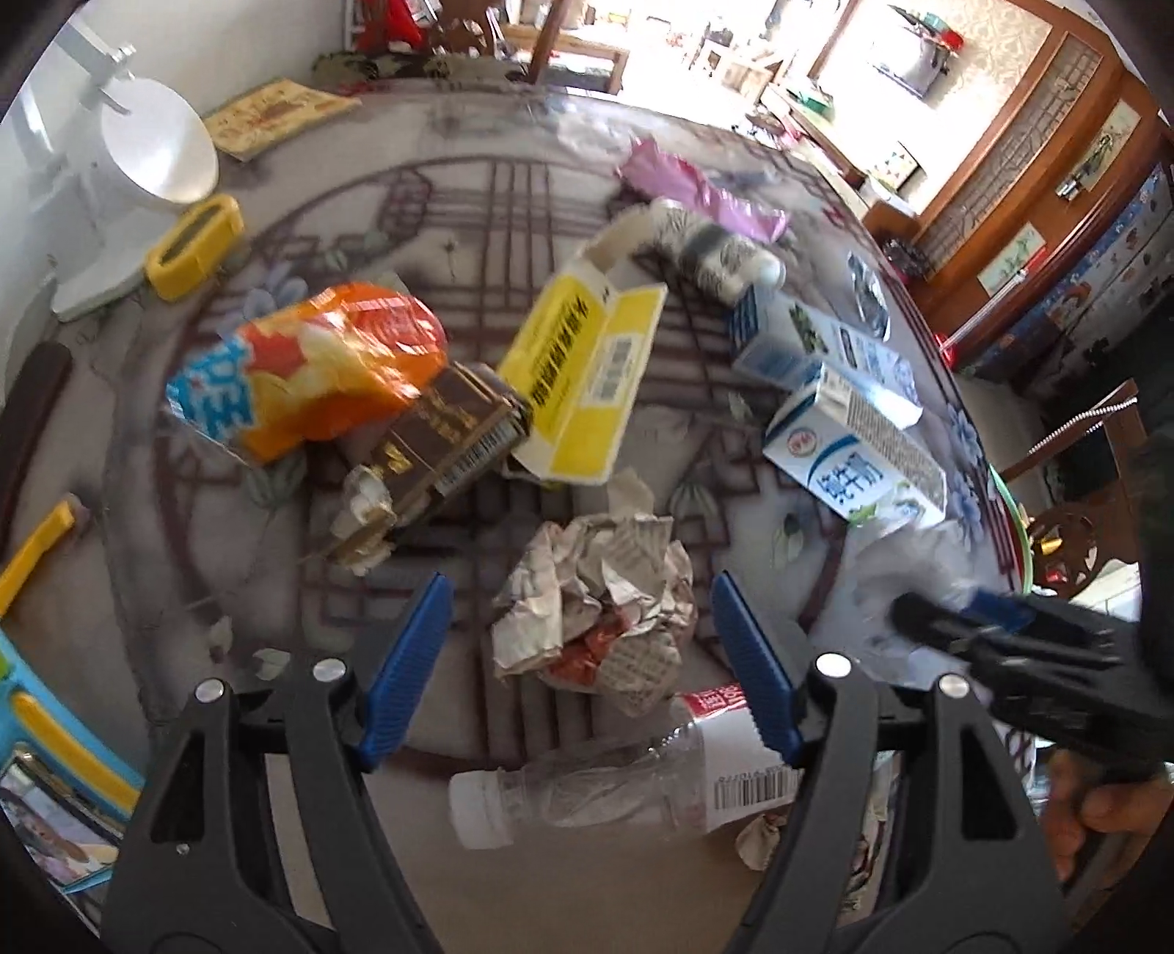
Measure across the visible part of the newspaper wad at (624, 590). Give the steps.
Real span ≈ 6.1 cm
Edge pixels: (520, 560), (696, 612)
Span in the image = √((696 − 520)² + (612 − 560)²) = 184 px
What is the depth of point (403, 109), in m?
0.34
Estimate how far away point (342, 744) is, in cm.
5.3
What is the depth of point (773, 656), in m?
0.08
